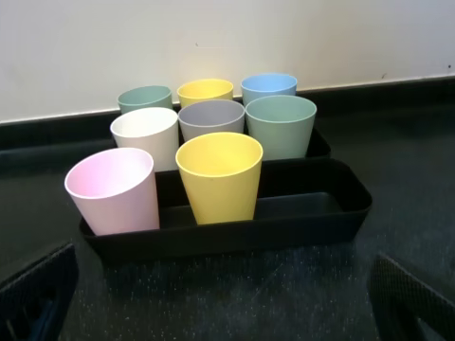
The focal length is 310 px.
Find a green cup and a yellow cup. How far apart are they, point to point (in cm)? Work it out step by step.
Green cup: pixel (280, 114), depth ~ 42.0 cm
Yellow cup: pixel (201, 90), depth ~ 49.3 cm
Offset across the image ~ 12.1 cm
Depth offset = 49.3 - 42.0 = 7.3 cm
Total distance = sqrt(offset across the image**2 + depth offset**2) = sqrt(12.1**2 + 7.3**2) = 14.1 cm
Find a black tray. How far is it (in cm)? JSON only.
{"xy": [313, 204], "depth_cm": 35.2}
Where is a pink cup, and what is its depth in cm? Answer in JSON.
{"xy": [111, 185], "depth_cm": 33.4}
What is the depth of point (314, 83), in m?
0.56
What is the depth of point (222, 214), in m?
0.30
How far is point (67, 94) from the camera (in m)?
0.56
